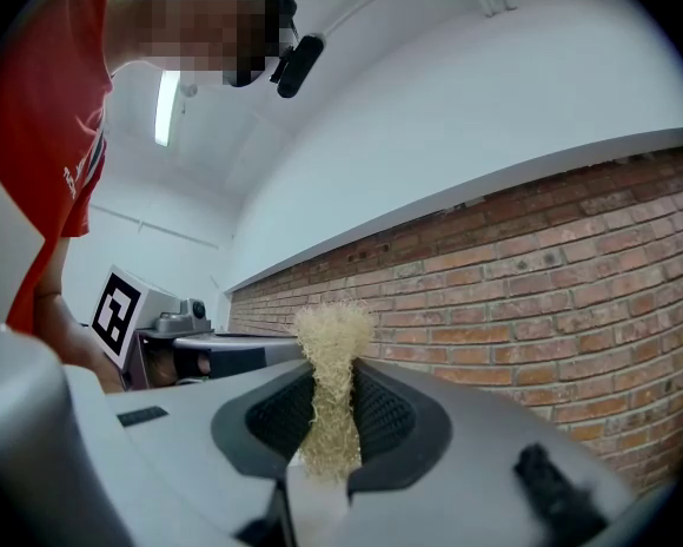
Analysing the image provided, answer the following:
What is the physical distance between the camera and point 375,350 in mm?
660

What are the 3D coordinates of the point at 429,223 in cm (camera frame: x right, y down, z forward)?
(33.6, -19.0, 63.0)

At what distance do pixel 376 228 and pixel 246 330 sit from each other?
5.618ft

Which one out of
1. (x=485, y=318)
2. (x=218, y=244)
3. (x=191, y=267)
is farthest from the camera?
(x=218, y=244)

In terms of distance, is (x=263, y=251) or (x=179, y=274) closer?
(x=263, y=251)

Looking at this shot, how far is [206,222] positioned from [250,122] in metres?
1.71

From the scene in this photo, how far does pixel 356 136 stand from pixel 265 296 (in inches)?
56.39

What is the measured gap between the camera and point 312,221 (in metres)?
0.97

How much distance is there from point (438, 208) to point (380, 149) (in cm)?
41.6

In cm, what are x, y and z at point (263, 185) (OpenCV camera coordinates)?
(-107.7, -122.0, 217.9)

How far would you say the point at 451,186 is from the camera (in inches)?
18.20

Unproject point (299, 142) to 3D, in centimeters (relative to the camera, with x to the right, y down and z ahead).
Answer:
(-44.0, -142.3, 162.8)

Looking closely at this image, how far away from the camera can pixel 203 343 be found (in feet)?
0.34

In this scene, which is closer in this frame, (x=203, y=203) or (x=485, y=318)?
(x=485, y=318)

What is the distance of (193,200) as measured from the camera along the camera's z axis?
2.31 meters

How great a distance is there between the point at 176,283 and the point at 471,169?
10.593 ft

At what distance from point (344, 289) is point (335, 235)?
264 millimetres

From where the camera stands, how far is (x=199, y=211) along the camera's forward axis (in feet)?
7.75

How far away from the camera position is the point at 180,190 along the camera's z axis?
84.97 inches

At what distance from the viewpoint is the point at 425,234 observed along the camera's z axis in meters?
0.63

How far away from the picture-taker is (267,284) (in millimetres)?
1539

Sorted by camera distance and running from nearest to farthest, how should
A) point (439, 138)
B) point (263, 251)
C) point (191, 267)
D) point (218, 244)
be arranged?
point (439, 138), point (263, 251), point (191, 267), point (218, 244)

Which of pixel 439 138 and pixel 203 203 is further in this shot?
pixel 203 203
